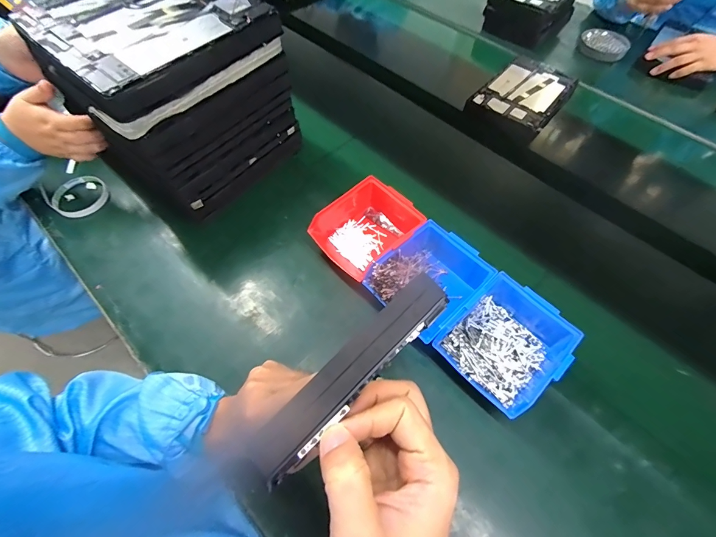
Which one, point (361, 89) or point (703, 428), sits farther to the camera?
point (361, 89)

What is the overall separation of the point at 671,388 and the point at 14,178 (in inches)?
39.07

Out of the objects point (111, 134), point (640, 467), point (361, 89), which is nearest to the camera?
point (640, 467)

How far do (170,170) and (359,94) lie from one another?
1.552 feet

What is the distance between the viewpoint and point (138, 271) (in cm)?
52.1

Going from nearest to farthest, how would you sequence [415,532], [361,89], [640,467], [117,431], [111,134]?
1. [415,532]
2. [117,431]
3. [640,467]
4. [111,134]
5. [361,89]

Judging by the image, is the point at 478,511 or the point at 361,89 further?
the point at 361,89

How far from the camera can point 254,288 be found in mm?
508

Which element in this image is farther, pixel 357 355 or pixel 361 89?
pixel 361 89

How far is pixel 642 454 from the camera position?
402 millimetres

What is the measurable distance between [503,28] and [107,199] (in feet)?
3.17

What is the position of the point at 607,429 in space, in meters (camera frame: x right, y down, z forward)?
(0.302, 0.195, 0.418)

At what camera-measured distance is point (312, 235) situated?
0.51 metres

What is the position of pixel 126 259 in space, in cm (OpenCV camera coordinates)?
(-36.0, -1.4, 53.7)

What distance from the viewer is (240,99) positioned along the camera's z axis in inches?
18.99

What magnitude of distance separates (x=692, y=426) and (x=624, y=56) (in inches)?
33.09

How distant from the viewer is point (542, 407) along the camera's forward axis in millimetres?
431

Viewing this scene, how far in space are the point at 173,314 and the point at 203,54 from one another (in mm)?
336

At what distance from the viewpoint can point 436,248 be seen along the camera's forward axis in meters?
0.53

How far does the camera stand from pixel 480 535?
364 millimetres

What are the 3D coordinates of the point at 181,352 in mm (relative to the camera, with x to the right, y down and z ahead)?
(-233, 111, 456)

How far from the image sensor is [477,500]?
1.241ft

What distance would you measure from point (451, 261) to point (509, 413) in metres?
0.22
